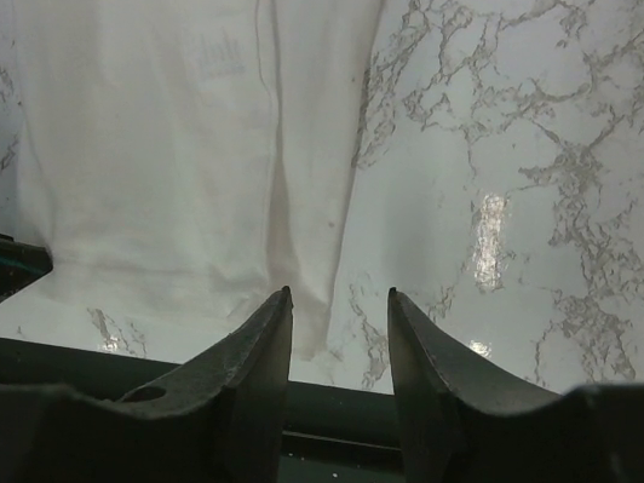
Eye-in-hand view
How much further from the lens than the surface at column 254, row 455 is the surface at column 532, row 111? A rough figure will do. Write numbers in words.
Eleven centimetres
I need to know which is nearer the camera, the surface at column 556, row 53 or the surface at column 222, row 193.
The surface at column 556, row 53
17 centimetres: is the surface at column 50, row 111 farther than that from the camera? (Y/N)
Y
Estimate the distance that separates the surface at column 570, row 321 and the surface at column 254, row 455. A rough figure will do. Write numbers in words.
Seventeen centimetres
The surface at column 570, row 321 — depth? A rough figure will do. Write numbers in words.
Twenty-one centimetres
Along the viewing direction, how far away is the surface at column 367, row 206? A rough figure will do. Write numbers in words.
Twenty-two centimetres
